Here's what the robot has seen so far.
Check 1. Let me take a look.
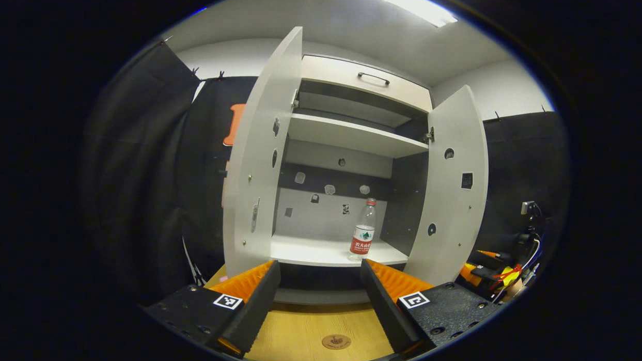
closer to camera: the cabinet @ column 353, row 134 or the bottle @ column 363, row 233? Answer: The bottle.
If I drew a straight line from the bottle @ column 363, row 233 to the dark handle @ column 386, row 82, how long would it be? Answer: 575 millimetres.
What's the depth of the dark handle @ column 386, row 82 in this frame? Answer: 453 millimetres.
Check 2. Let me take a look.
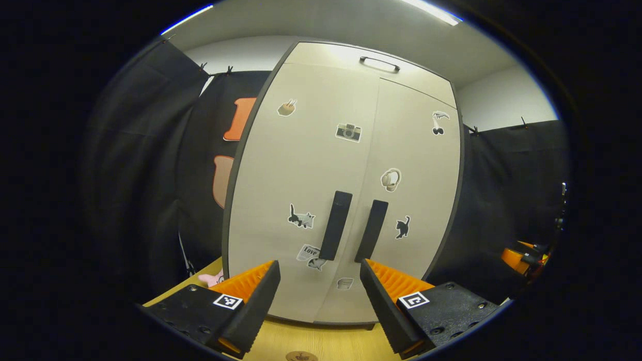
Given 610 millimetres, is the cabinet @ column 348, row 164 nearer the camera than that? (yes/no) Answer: Yes.
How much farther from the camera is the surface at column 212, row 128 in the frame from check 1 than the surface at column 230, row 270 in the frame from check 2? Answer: 459 millimetres.
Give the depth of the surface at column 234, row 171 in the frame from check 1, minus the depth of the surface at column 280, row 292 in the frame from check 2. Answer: -187 millimetres.
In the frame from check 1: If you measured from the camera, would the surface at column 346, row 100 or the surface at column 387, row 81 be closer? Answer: The surface at column 387, row 81.
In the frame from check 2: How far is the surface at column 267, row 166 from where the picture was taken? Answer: 345 millimetres.
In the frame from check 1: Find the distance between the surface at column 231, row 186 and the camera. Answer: 155 millimetres.
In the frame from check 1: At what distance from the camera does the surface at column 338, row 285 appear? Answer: 515 millimetres.
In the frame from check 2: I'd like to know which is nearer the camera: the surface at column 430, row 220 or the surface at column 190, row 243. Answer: The surface at column 430, row 220.
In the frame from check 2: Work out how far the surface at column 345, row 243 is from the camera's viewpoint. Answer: 344 millimetres.
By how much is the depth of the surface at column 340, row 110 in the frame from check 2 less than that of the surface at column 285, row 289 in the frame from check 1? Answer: 94 millimetres.
